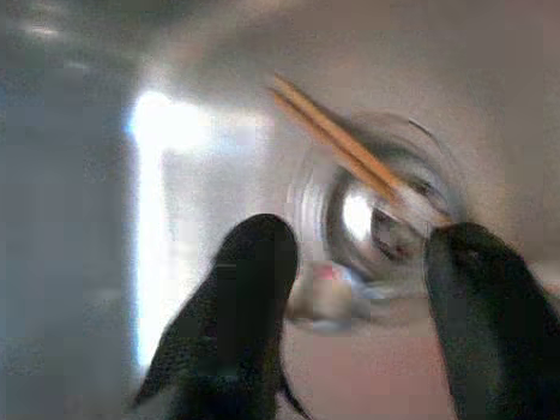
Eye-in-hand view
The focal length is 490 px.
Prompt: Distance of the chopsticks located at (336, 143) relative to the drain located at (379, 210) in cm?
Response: around 4.6 centimetres

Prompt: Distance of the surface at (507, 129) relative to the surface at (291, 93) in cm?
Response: around 13.2 centimetres

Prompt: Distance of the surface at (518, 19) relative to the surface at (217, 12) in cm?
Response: around 18.8 centimetres

